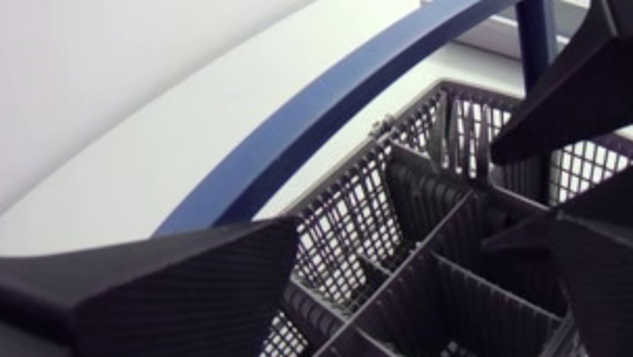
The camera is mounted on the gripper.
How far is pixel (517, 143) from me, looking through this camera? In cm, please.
About 18.4 centimetres from the camera.
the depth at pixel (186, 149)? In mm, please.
Estimated at 537 millimetres.
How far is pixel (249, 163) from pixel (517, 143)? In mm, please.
Roughly 117 millimetres.
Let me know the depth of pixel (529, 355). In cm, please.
Around 21.0 centimetres.
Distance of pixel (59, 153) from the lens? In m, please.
That's 0.608 metres.
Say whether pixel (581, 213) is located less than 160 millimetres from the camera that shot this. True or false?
True
